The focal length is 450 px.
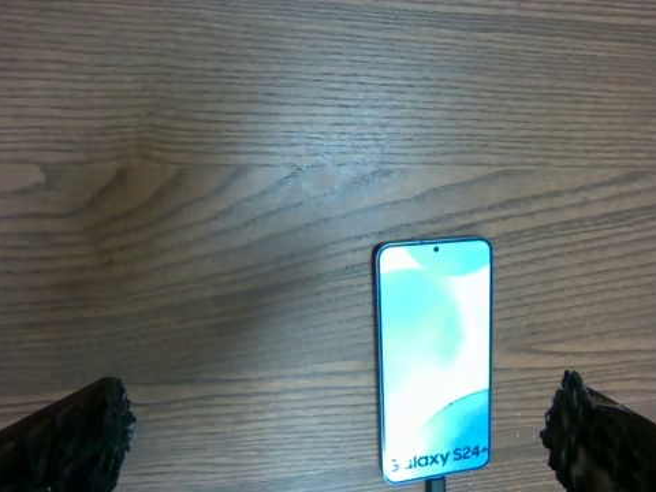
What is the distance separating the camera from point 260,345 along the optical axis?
0.874ft

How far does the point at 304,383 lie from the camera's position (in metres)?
0.274

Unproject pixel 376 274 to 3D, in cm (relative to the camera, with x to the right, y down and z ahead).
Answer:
(2.9, 1.7, 26.4)

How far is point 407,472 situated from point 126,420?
0.775 ft

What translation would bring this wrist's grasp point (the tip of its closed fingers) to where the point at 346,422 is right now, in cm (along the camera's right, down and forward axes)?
(0.9, 7.9, 18.7)

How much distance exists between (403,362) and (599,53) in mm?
235

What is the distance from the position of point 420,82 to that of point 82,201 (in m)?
0.200

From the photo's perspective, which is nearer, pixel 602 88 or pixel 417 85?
pixel 417 85

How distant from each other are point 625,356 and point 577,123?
172mm

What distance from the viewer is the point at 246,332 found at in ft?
0.866

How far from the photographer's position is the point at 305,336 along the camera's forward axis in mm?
270

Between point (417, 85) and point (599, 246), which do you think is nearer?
point (417, 85)

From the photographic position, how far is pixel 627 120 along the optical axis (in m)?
0.288

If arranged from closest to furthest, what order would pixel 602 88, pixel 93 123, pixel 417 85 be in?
pixel 93 123 < pixel 417 85 < pixel 602 88

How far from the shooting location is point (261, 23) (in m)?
0.242

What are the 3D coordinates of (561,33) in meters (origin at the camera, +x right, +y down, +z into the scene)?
(0.147, -0.134, 0.272)

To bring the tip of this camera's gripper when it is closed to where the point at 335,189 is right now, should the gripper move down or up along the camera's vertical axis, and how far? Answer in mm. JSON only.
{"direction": "up", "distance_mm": 67}

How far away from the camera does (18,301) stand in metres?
0.241

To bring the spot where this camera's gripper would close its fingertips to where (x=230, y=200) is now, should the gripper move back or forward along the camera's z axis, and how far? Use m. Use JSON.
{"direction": "forward", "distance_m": 0.157}

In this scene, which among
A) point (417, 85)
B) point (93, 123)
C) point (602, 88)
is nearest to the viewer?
point (93, 123)

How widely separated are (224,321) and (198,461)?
88 millimetres

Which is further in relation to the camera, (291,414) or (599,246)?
(599,246)

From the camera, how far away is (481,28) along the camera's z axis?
0.263 m

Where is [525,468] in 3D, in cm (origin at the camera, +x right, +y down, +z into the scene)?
(14.2, 16.0, 31.1)

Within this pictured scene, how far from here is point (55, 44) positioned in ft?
0.747

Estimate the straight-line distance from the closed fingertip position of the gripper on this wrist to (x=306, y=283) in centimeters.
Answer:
17.2

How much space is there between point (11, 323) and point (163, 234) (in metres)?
0.092
